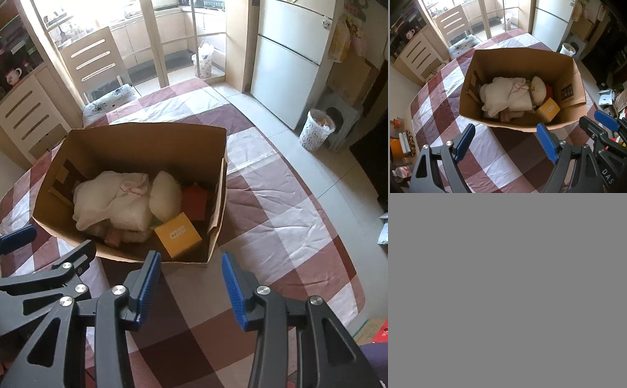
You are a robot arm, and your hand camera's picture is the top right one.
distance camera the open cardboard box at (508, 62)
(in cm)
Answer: I'd estimate 20cm.
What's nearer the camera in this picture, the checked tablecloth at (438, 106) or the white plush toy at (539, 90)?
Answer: It looks like the white plush toy is nearer.
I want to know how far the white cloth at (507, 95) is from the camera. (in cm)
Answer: That's 20cm.
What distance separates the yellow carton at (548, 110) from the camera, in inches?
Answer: Close to 8in.
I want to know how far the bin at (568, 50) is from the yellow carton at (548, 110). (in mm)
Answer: I get 1288mm.
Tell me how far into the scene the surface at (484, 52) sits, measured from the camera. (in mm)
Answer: The camera is 167mm from the surface at (484, 52).
